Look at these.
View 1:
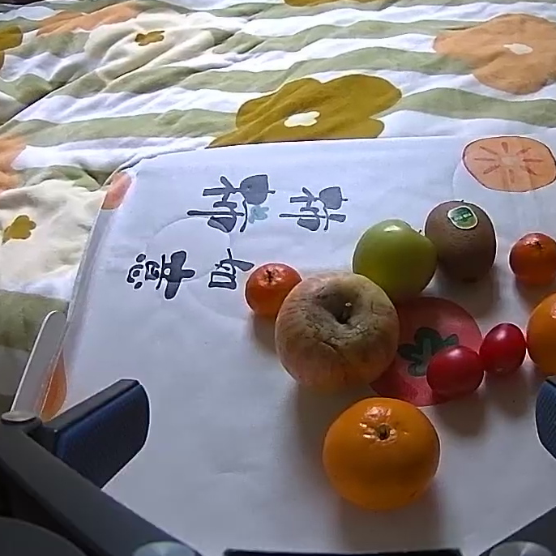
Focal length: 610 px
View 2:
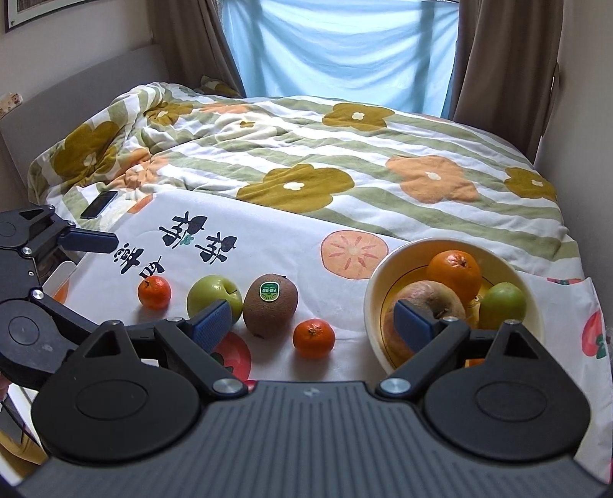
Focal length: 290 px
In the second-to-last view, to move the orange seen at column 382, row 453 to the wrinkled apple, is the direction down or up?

Up

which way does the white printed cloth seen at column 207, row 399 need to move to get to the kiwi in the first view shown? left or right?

Right

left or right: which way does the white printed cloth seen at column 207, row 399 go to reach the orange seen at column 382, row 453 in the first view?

Right

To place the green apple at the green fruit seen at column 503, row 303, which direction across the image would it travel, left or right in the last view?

Right

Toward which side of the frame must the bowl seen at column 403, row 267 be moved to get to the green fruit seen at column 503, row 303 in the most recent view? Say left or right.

Right

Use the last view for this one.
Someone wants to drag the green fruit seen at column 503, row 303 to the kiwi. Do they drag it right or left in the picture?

Left

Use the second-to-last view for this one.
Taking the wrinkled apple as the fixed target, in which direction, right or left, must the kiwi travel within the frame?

Left

